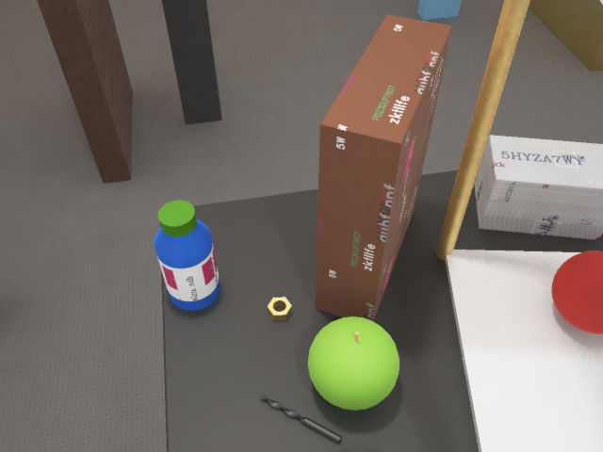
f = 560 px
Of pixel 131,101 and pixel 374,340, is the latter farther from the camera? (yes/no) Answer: No.
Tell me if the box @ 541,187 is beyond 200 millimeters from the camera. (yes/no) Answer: Yes.
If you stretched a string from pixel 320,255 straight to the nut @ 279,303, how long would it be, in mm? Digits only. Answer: 84
